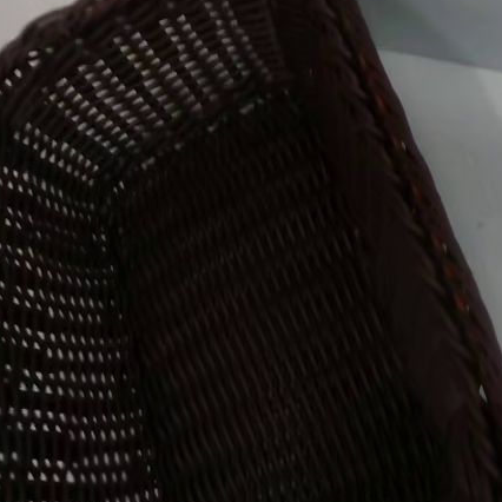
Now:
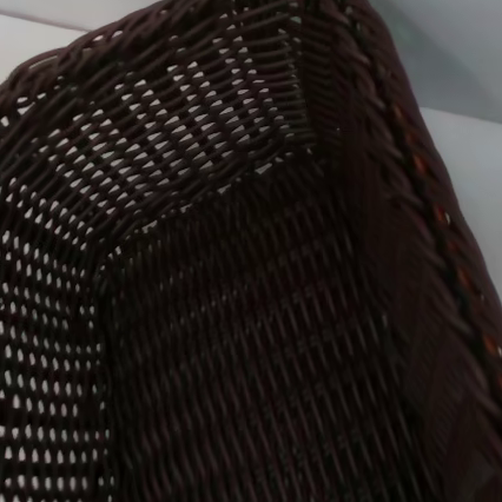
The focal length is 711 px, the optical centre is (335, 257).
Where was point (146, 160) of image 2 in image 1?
[143, 104]
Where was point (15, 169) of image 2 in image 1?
[30, 115]
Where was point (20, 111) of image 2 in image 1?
[31, 63]
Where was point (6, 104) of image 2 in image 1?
[19, 58]
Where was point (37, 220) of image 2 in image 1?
[51, 160]
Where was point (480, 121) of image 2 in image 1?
[435, 61]
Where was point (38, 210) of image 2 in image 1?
[51, 151]
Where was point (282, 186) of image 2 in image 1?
[264, 124]
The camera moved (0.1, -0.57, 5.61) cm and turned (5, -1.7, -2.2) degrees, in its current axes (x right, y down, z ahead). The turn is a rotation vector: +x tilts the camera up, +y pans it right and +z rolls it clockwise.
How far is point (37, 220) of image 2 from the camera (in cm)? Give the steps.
Match in image 1: (51, 160)
Lens distortion: small
With the camera's turn undone = (51, 160) rotated by (-5, 1.7, 2.2) degrees = (80, 213)
Disparity in x = 80 - 37 = 43 px
Pixels from centre = 80 - 335 = -255 px
Depth = (focal length · move right - pixels from centre · move ahead) / disparity = (711 · 0.1 - (-255) · 5.61) / 43 = (71.1 - (-1430.55)) / 43 = 1501.65 / 43 = 34.9 cm
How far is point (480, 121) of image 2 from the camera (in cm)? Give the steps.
Match in image 1: (435, 61)
Lens distortion: small
With the camera's turn undone = (435, 61) rotated by (-5, 1.7, 2.2) degrees = (461, 130)
Disparity in x = 461 - 480 = -19 px
Pixels from centre = 461 - 335 = 126 px
Depth = (focal length · move right - pixels from centre · move ahead) / disparity = (711 · 0.1 - 126 · 5.61) / (-19) = (71.1 - 706.86) / (-19) = -635.76 / (-19) = 33.5 cm
